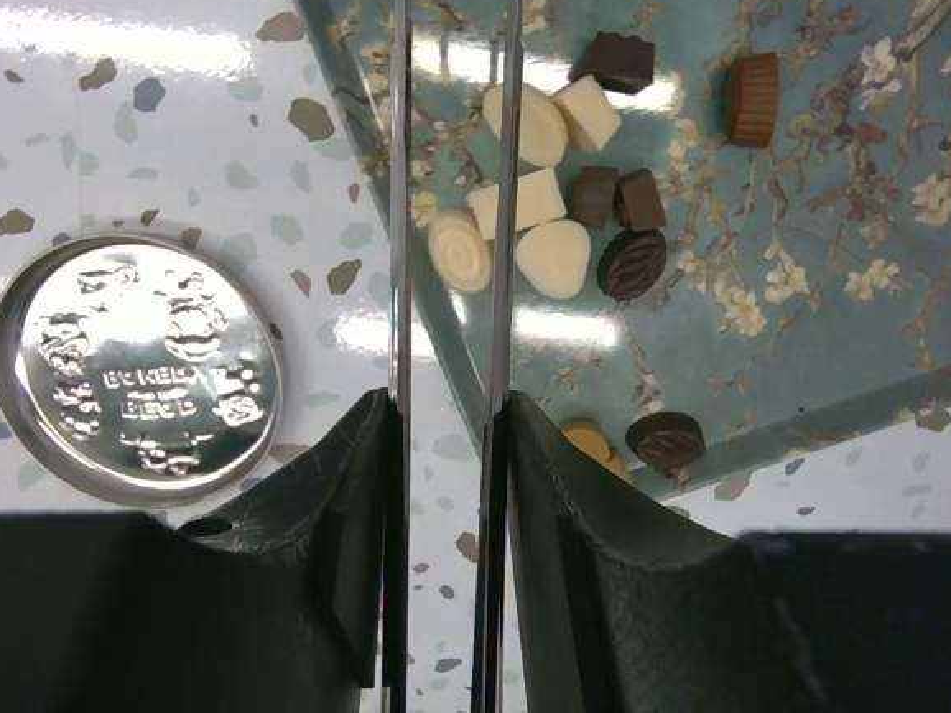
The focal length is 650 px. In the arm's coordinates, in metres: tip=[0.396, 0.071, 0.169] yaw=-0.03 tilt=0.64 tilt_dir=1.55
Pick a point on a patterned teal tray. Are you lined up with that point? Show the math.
Patterned teal tray: at (800, 318)
Spot straight below the gripper: (452, 290)
Gap right in the picture: about 0.162 m
Gap up in the picture: about -0.013 m
Picture right, in the arm's axes = (cos(yaw), sin(yaw)) = (cos(-0.03), sin(-0.03)) = (1.000, -0.030)
Picture up, in the arm's axes = (-sin(yaw), cos(yaw)) = (0.030, 1.000)
Move = gap right * picture right + gap up * picture up = 0.162 * (1.000, -0.030) + (-0.013) * (0.030, 1.000) = (0.162, -0.018) m
Target = tip + move = (0.396, 0.071) + (0.162, -0.018) = (0.558, 0.053) m
Distance to move = sqrt(0.162^2 + (-0.018)^2) = 0.163 m
Lined up (within 0.02 m)? 0.163 >= 0.02, so no
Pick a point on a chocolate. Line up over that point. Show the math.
Chocolate: at (632, 260)
Spot straight below the gripper: (452, 290)
Gap right in the picture: about 0.078 m
Gap up in the picture: about 0.016 m
Picture right, in the arm's axes = (cos(yaw), sin(yaw)) = (cos(-0.03), sin(-0.03)) = (1.000, -0.030)
Picture up, in the arm's axes = (-sin(yaw), cos(yaw)) = (0.030, 1.000)
Move = gap right * picture right + gap up * picture up = 0.078 * (1.000, -0.030) + 0.016 * (0.030, 1.000) = (0.078, 0.014) m
Target = tip + move = (0.396, 0.071) + (0.078, 0.014) = (0.474, 0.085) m
Distance to move = sqrt(0.078^2 + 0.014^2) = 0.079 m
Lined up to begin with (within 0.02 m)? 0.079 >= 0.02, so no
